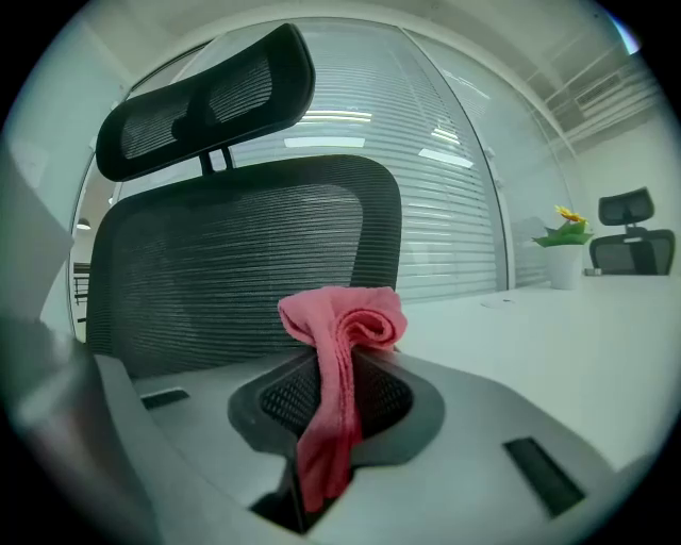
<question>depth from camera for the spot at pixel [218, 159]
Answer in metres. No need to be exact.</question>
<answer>0.21 metres.</answer>
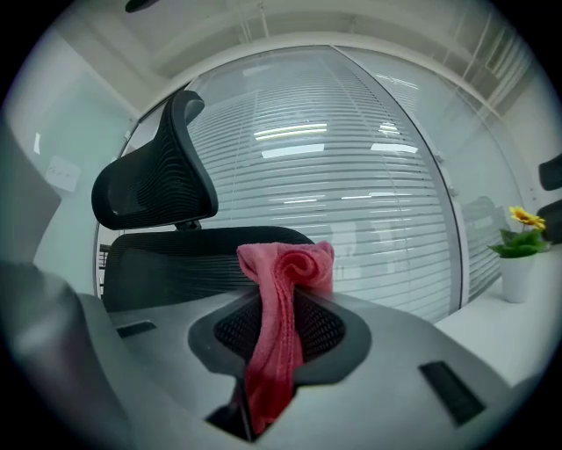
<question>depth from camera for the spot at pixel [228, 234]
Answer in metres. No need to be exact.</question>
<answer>0.18 metres.</answer>
